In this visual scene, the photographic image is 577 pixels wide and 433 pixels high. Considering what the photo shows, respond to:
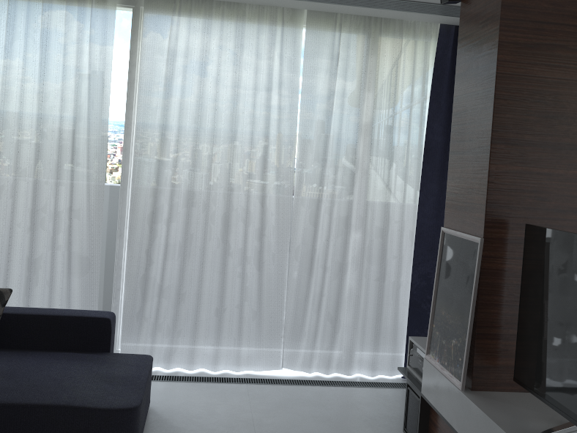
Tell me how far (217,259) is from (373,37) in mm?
1918

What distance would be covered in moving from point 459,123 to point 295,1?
154 cm

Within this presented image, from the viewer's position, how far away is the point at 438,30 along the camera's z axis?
4534 millimetres

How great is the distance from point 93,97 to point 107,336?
161cm

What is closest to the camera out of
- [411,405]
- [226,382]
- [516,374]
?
[516,374]

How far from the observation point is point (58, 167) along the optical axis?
4357 mm

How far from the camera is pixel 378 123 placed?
4.61 m

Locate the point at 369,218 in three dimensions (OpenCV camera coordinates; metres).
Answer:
(0.58, 0.01, 4.64)

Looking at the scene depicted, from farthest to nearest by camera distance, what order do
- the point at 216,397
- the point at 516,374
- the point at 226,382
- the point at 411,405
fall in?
the point at 226,382 > the point at 216,397 > the point at 411,405 > the point at 516,374

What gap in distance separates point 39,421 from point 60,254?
5.34ft

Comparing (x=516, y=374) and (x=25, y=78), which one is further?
(x=25, y=78)

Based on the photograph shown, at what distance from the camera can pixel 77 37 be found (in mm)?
4281

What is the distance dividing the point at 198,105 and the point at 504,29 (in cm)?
217

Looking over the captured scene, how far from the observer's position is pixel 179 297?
4468 millimetres

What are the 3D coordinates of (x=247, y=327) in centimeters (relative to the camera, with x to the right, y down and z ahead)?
(-29, 77, 460)

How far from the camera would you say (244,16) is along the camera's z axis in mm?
4354

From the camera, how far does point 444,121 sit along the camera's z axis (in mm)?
4629

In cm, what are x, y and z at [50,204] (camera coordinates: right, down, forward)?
(-162, -9, 442)

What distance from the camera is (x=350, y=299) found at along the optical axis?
4.67 metres

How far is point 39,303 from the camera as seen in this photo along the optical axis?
4456mm

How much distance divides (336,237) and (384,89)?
3.67 feet

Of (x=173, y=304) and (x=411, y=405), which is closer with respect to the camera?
(x=411, y=405)

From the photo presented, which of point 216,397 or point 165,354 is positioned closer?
point 216,397
